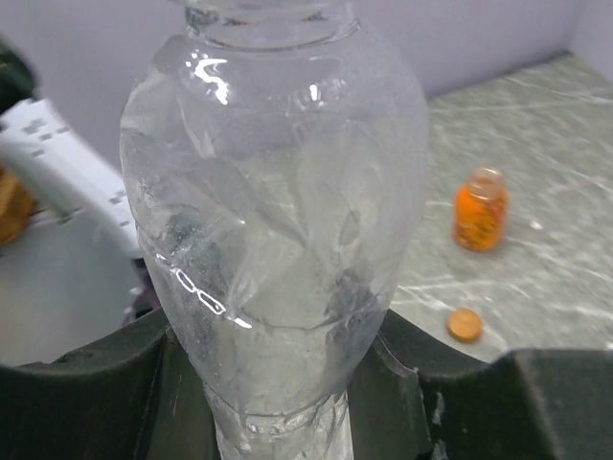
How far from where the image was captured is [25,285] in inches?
27.29

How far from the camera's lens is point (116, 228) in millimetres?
462

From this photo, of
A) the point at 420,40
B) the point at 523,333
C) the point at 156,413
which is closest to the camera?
the point at 156,413

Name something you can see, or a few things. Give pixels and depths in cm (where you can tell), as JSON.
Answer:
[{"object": "loose orange cap", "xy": [462, 325], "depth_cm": 50.3}, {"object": "squat orange bottle", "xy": [479, 210], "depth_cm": 51.3}, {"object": "clear empty bottle", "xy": [273, 212]}]

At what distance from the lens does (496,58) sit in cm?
77.8

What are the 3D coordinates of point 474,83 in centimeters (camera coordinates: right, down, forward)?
(32.2, -28.0, 79.9)

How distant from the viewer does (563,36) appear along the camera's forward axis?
0.779 m

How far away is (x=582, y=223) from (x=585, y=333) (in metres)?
0.161

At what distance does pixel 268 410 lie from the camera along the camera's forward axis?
0.066 m

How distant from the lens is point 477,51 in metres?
0.756

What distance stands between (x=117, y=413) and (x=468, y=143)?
72.2 centimetres

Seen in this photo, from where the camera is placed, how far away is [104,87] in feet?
2.115

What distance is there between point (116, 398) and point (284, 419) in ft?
0.086

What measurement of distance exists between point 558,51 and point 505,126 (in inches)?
9.86

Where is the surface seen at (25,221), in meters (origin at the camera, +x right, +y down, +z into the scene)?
(-0.543, -0.016, 0.785)

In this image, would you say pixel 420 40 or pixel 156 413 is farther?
pixel 420 40

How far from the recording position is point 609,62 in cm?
71.5
